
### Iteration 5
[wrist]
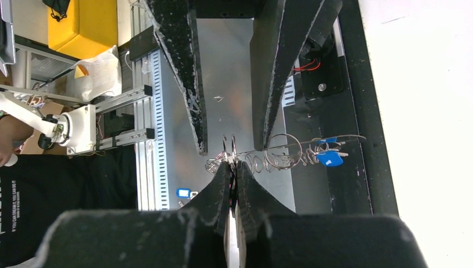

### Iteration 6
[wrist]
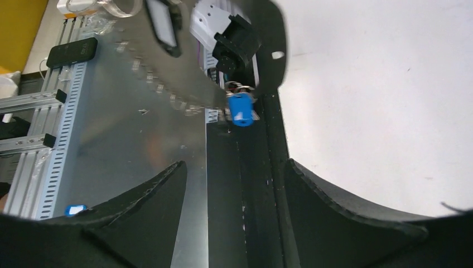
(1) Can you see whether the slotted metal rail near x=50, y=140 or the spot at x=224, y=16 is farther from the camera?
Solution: The slotted metal rail near x=50, y=140
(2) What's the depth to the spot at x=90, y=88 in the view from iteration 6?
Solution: Approx. 0.621m
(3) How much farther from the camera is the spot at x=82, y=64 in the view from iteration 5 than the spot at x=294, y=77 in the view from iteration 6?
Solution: 1.757m
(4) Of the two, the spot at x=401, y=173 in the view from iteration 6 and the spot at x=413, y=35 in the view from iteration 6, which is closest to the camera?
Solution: The spot at x=401, y=173 in the view from iteration 6
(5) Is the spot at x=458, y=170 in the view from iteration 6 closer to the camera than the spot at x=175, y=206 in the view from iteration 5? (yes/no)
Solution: Yes
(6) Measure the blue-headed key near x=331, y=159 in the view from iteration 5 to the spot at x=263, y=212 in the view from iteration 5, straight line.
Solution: Approx. 0.384m
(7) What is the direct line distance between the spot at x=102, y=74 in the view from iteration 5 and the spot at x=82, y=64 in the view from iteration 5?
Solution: Approx. 0.327m
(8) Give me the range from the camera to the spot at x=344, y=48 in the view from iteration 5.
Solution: Approx. 0.434m
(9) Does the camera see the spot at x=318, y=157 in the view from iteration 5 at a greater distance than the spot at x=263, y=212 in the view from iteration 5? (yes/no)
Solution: Yes
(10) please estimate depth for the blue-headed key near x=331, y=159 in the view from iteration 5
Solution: Approx. 0.422m
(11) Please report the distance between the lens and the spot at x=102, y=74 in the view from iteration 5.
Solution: Approx. 2.156m
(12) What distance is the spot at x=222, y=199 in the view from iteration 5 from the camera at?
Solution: Approx. 0.087m
